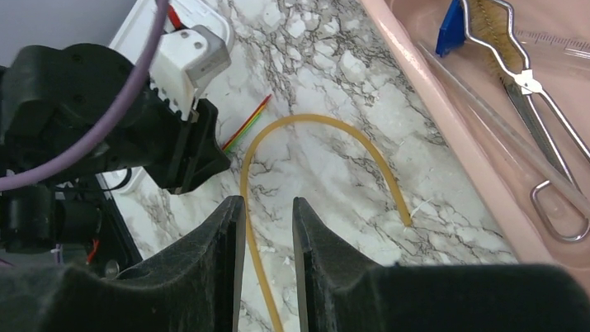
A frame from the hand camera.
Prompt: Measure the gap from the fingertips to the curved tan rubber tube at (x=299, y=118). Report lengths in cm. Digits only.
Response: 25.3

